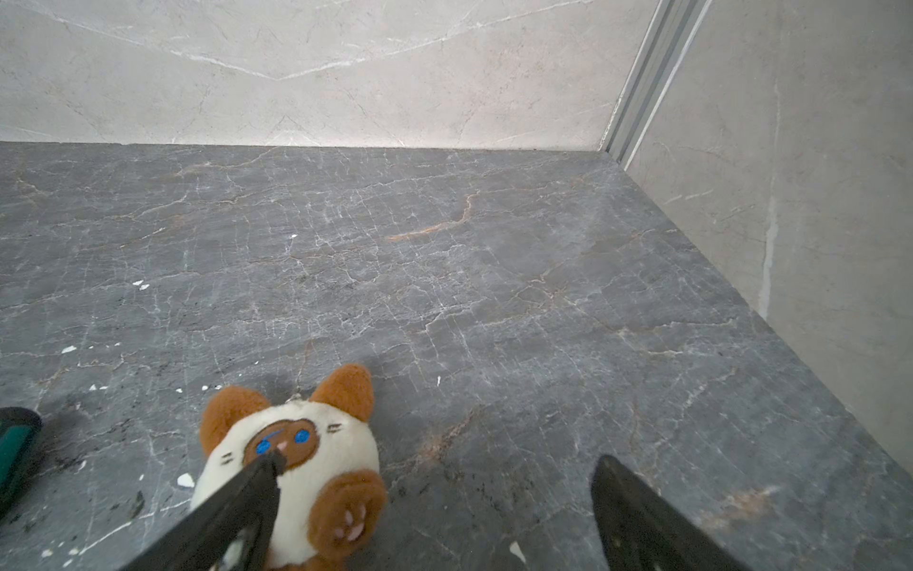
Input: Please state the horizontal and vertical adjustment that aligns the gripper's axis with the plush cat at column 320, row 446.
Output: left by 5.3 centimeters; down by 2.8 centimeters
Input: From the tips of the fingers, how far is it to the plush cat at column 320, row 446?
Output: about 6.6 centimeters
